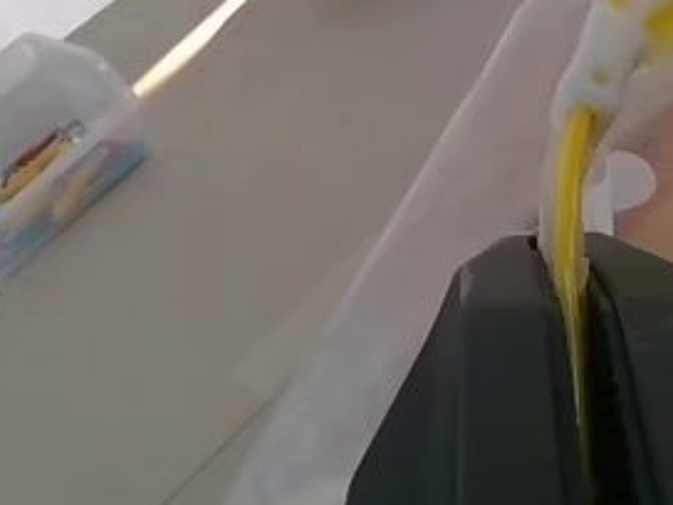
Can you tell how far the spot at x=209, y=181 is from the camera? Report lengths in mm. approximately 409 millimeters
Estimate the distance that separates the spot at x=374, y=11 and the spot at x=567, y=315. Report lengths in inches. approximately 15.1 inches
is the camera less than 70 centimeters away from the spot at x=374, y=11 yes
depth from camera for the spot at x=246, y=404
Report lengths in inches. approximately 11.5 inches
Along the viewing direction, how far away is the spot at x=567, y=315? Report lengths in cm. approximately 8.2 centimeters
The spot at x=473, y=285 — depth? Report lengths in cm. approximately 8.1 centimeters
